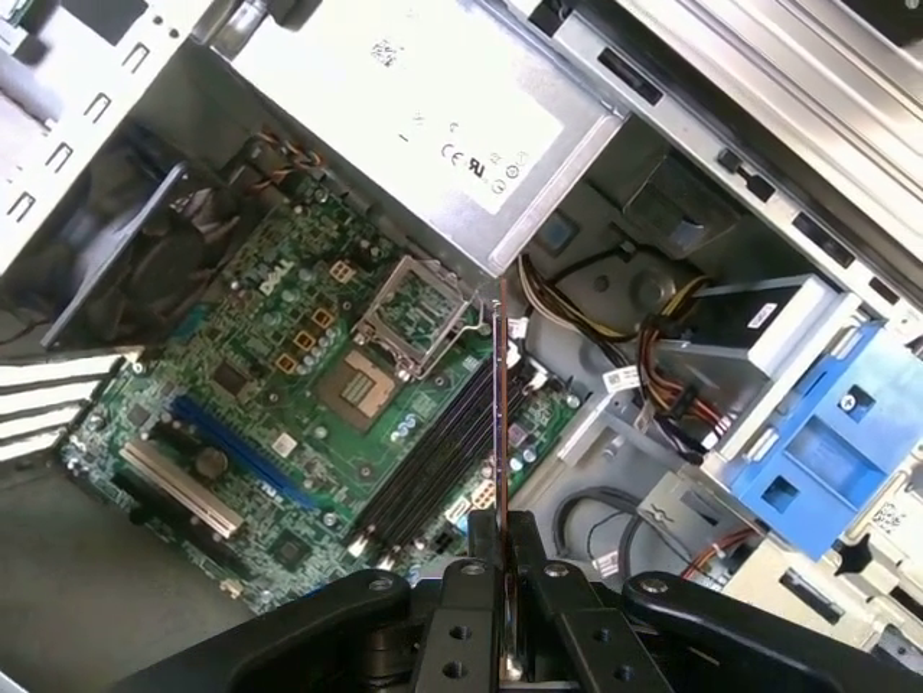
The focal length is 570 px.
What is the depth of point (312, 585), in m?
0.37
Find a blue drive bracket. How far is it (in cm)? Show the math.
Pixel: (844, 429)
Endpoints: (789, 395), (885, 478)
Apparent span = √((885 - 789)² + (478 - 395)²) = 127 px
Real span ≈ 4.5 cm
Distance from the camera = focal length · real span / apparent span = 570 · 4.5 / 127 = 20.2 cm
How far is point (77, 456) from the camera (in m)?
0.36
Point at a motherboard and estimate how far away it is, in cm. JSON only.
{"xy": [299, 441], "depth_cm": 36.3}
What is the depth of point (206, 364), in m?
0.36
